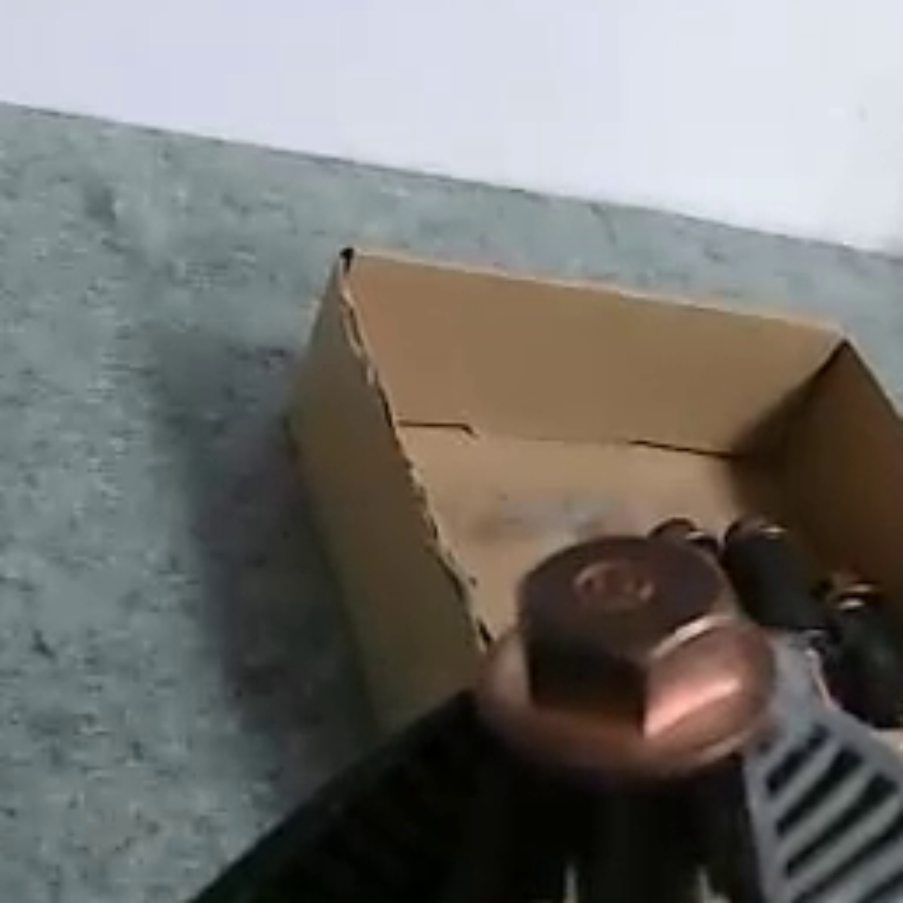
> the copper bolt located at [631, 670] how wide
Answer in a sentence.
To grasp the copper bolt located at [631, 670], the gripper must open about 21 mm.
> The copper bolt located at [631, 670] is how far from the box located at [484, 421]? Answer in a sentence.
Measured point to point, the box located at [484, 421] and the copper bolt located at [631, 670] are 313 mm apart.
